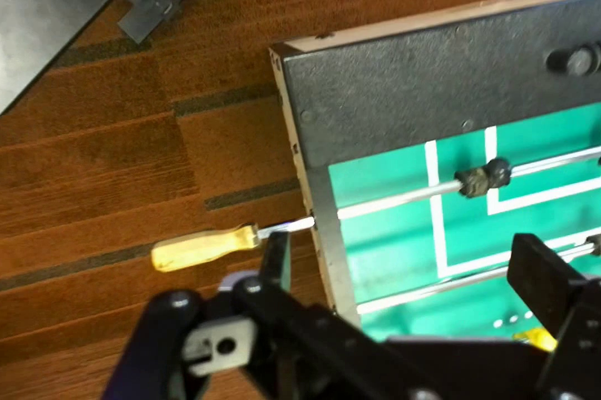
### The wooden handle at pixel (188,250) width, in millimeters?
35mm

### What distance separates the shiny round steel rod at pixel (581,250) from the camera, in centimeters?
67.3cm

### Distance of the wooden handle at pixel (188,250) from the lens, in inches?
18.4in

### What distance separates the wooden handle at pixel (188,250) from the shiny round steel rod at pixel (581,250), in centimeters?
61.7cm

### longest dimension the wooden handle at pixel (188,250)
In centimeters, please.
12.2cm

